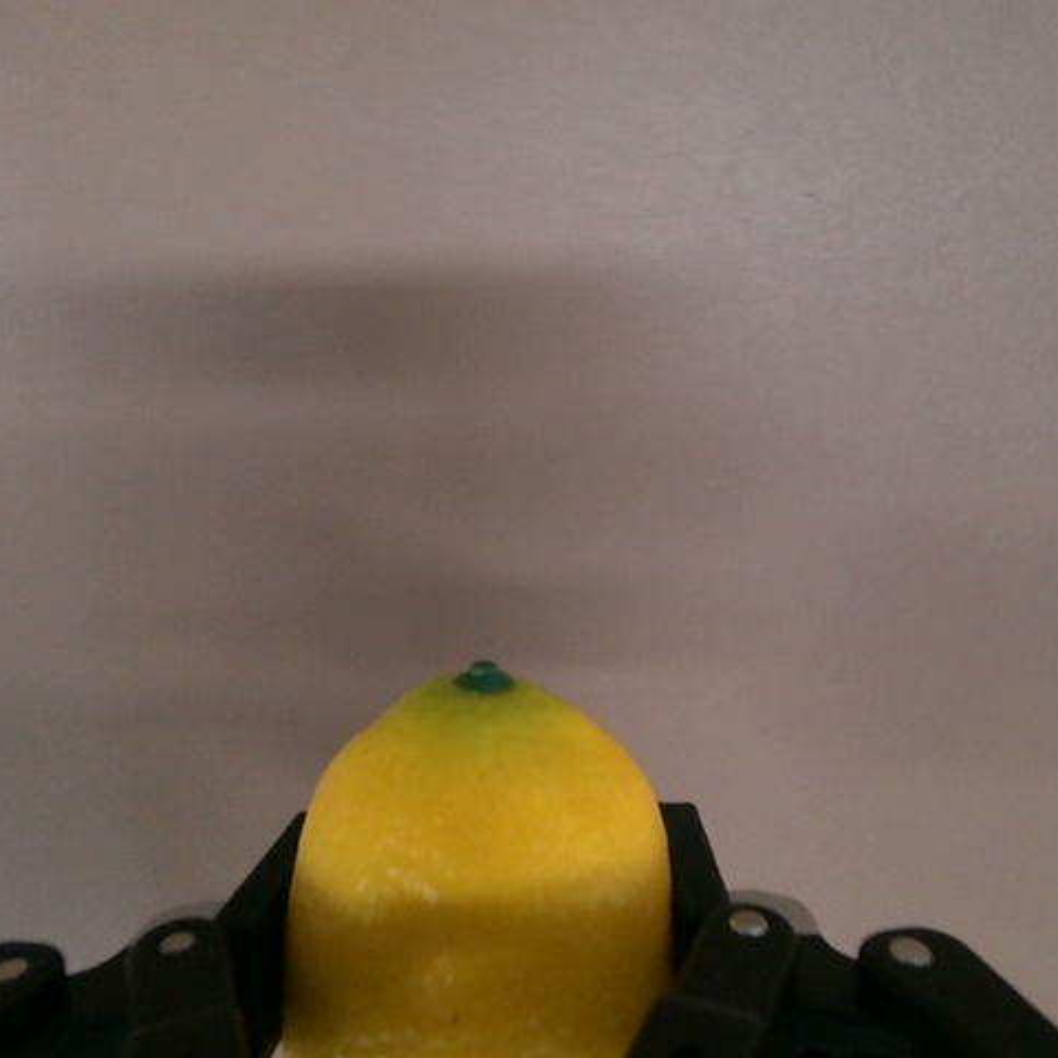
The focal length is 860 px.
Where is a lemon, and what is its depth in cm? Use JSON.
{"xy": [483, 887], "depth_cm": 10.4}
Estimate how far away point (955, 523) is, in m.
0.264
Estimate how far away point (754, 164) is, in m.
0.234
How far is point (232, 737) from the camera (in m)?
0.296
